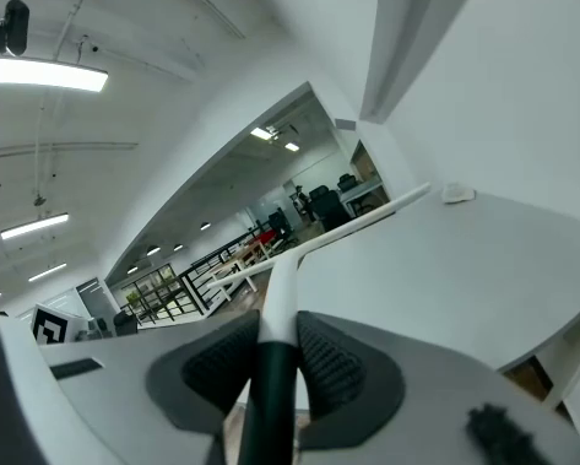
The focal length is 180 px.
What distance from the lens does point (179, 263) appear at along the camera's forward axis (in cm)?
469.2

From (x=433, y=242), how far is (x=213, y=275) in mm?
3677

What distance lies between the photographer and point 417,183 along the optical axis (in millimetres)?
1394

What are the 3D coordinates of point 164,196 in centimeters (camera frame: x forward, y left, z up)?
(256.8, 200.8, 55.4)

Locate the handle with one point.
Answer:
[276, 329]

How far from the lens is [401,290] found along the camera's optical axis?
0.468 metres

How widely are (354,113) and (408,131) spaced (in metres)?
0.652

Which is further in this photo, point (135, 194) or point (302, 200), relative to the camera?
point (302, 200)

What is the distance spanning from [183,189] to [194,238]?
2623 millimetres

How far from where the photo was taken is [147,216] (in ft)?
9.273

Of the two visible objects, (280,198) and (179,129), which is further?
(280,198)

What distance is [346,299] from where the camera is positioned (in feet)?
1.897

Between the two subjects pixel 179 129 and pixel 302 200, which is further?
pixel 302 200

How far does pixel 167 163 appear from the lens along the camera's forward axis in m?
2.387

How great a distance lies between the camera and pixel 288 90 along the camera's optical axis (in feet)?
5.477

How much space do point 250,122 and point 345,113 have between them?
1057 millimetres

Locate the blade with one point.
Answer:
(358, 226)

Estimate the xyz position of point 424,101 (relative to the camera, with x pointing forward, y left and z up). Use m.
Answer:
(0.652, -0.654, 0.611)

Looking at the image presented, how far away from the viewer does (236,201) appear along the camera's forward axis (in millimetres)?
5059
